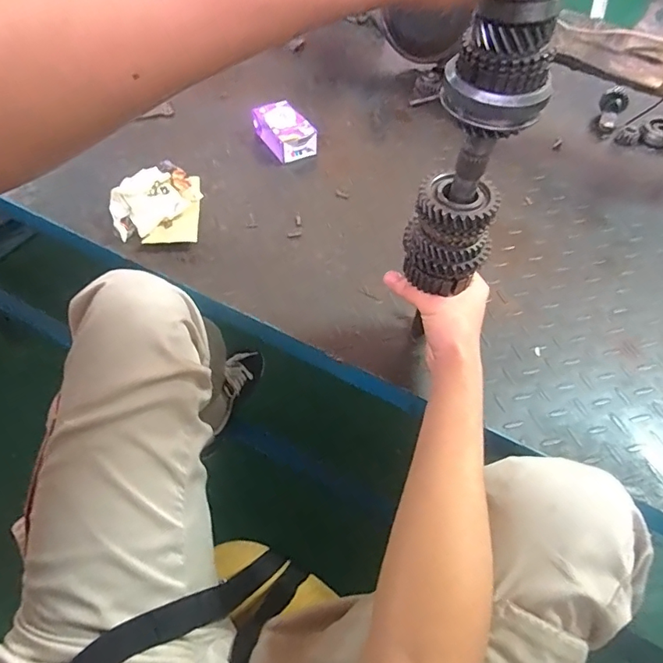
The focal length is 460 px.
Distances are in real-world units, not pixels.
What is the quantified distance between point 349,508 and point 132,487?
49.5 cm

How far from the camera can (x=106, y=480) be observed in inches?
16.61

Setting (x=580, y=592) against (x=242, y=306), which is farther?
(x=242, y=306)

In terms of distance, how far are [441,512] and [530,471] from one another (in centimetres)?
9.6

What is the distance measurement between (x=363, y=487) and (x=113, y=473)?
1.719 feet

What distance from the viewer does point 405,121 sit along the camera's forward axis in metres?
0.808

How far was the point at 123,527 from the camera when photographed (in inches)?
16.46

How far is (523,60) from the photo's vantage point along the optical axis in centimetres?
27.0

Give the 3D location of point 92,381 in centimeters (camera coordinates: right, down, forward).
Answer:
(-22.2, 4.6, 43.1)

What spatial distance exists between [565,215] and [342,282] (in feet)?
1.185

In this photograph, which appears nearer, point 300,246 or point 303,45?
point 300,246

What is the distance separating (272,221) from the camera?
2.121ft

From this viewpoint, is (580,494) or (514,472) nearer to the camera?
(580,494)

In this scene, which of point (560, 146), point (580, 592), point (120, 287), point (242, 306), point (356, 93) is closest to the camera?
point (580, 592)

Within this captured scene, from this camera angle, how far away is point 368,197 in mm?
683

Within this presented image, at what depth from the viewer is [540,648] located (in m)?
0.326

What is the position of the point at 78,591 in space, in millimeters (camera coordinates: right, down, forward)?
(-221, 227, 405)

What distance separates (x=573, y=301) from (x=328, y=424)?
0.524m

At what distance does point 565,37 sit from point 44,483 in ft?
2.975

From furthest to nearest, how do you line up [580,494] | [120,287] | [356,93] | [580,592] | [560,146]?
[356,93]
[560,146]
[120,287]
[580,494]
[580,592]

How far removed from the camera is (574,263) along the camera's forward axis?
624 millimetres

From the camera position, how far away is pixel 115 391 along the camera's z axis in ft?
1.389

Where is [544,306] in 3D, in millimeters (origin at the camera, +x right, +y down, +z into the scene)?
(266, -31, 581)
